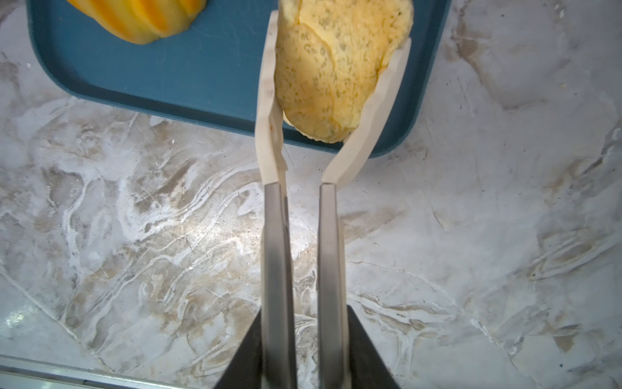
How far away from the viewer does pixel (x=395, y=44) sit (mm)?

approx. 104 mm

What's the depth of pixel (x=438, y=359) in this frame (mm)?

approx. 210 mm

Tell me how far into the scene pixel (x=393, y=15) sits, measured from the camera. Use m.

approx. 0.102 m

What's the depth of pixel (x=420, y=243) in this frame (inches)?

approx. 7.3 in

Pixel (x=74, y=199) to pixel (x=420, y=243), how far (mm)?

approx. 297 mm

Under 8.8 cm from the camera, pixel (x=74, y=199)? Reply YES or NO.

NO

